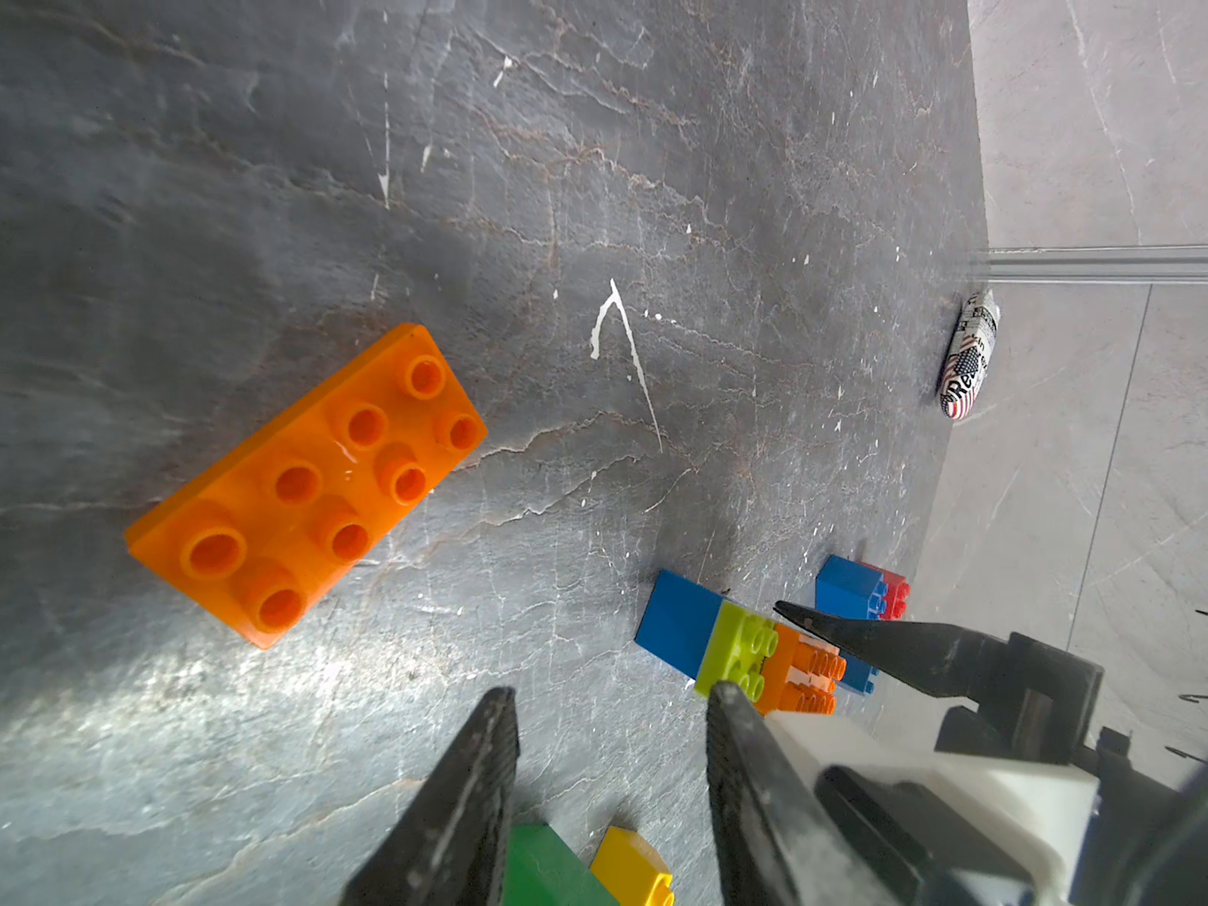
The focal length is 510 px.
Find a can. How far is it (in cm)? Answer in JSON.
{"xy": [969, 353], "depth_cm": 58.3}
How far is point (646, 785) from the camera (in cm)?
24.7
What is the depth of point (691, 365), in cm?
21.0
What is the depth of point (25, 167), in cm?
7.4
